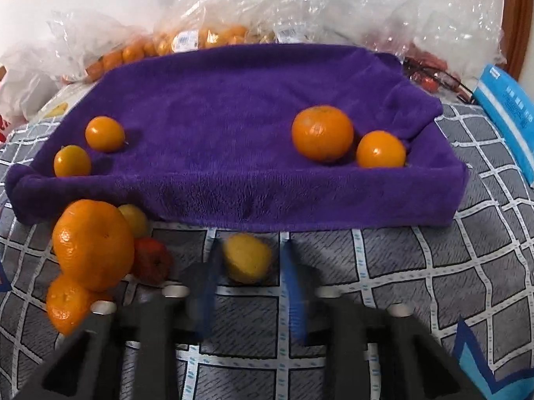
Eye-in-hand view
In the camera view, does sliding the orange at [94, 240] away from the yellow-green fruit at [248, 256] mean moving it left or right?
left
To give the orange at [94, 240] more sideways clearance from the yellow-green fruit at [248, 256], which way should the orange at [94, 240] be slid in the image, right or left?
left
